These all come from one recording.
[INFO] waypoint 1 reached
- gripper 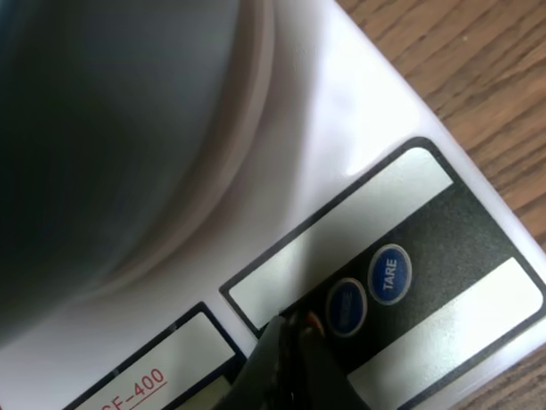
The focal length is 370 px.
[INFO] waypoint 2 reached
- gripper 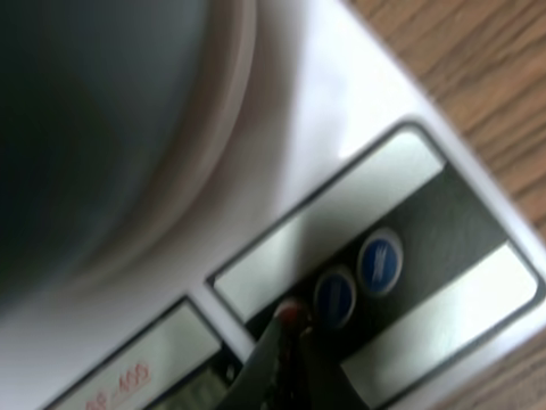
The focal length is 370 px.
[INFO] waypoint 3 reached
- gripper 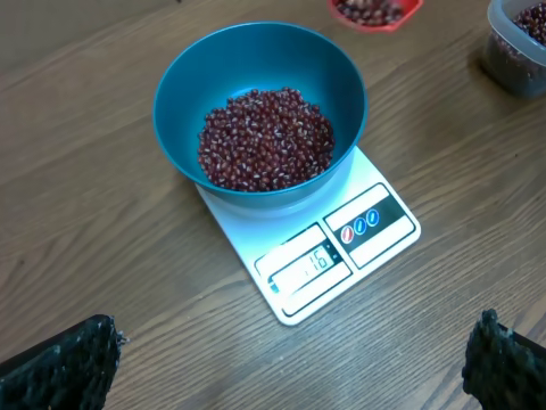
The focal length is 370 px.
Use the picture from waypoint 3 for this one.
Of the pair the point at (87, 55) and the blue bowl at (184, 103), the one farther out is the point at (87, 55).
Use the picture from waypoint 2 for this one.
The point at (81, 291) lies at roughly 0.106 metres from the camera.
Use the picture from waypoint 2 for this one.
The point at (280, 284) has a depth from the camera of 0.096 metres.
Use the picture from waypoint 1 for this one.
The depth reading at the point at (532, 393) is 0.100 metres.
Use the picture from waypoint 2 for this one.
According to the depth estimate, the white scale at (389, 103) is 0.088 metres from the camera.
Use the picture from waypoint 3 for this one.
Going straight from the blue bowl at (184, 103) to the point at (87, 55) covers 0.228 metres.
